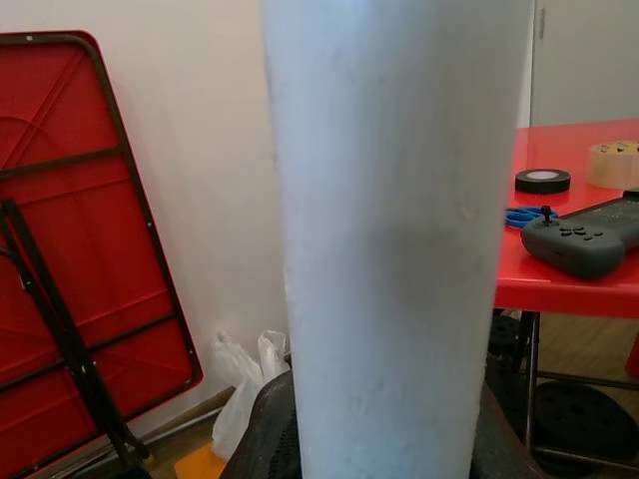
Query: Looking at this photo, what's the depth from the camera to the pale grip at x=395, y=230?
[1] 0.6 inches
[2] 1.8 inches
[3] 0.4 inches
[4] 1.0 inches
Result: 2
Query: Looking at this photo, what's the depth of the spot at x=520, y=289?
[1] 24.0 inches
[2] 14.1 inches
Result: 2
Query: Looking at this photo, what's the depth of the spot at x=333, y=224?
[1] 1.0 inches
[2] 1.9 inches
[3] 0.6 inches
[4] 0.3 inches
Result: 2
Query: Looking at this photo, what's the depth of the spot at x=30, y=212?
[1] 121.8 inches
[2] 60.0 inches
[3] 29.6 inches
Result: 3
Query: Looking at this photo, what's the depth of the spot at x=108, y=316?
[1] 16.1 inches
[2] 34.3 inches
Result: 2
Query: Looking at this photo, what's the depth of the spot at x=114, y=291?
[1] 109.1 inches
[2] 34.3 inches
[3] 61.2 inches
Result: 2
